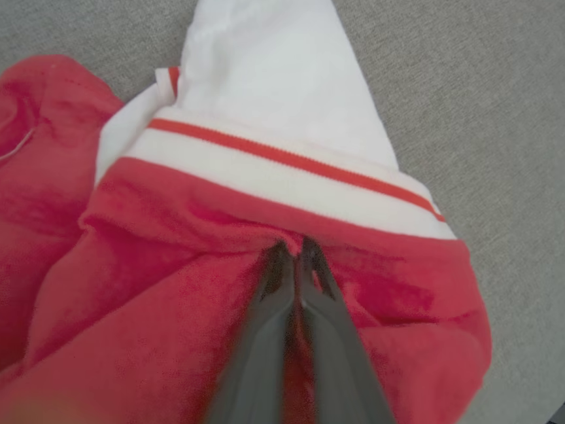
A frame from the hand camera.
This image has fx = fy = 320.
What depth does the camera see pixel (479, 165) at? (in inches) ~7.0 in
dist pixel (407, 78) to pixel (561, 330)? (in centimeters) ~18.7 cm
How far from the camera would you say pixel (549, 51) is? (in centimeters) ~19.3 cm
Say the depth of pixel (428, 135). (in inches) ~6.7 in
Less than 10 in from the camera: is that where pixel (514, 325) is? yes
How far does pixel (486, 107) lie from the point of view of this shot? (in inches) ~7.1 in
